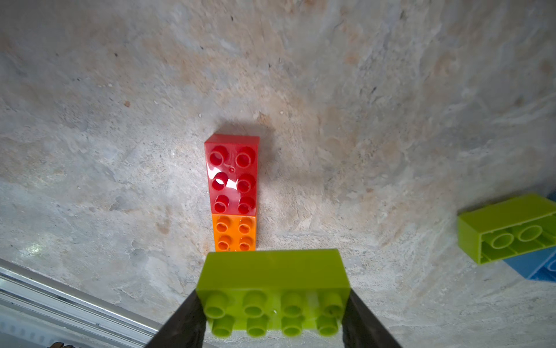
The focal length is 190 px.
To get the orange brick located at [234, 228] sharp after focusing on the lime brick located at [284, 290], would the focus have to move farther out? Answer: Yes.
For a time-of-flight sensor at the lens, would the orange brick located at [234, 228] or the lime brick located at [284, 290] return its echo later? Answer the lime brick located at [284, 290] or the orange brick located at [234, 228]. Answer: The orange brick.
